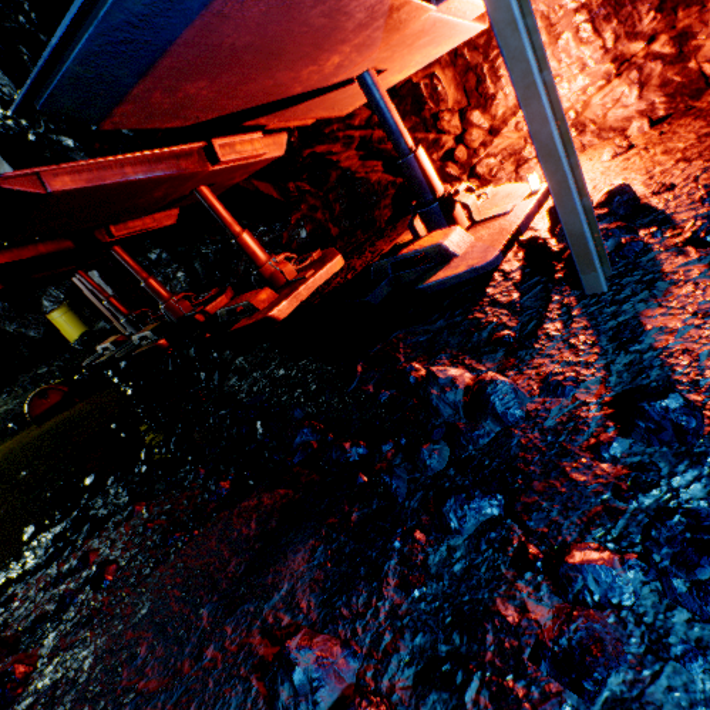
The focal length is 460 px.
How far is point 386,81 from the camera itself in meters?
4.10

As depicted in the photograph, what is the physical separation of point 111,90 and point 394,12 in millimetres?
1677

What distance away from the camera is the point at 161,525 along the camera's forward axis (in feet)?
9.59

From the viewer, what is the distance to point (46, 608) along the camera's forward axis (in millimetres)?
2829

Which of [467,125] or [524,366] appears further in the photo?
[467,125]

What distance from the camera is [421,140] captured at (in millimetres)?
6098

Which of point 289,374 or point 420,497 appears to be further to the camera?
point 289,374

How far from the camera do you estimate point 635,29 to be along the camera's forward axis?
4304mm

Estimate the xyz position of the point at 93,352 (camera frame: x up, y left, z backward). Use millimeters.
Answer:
(53, 6261, -11364)

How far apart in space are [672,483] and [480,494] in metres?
0.64

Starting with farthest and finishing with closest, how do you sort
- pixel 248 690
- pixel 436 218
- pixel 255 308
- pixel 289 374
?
pixel 255 308
pixel 436 218
pixel 289 374
pixel 248 690

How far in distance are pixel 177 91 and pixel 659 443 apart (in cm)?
307

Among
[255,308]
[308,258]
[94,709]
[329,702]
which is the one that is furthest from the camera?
[308,258]

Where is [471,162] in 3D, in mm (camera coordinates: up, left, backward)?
(2401, -1481, -5679)

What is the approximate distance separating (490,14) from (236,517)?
2694mm

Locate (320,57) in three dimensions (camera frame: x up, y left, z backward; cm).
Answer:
(193, 21, -302)

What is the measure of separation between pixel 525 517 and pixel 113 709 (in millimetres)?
1824

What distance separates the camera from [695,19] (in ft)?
13.6

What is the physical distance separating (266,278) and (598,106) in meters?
4.30

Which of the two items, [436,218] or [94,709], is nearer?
[94,709]

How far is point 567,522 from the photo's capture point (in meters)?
1.51

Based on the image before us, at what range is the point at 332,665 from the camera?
1.47 metres

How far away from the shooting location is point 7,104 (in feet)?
13.7
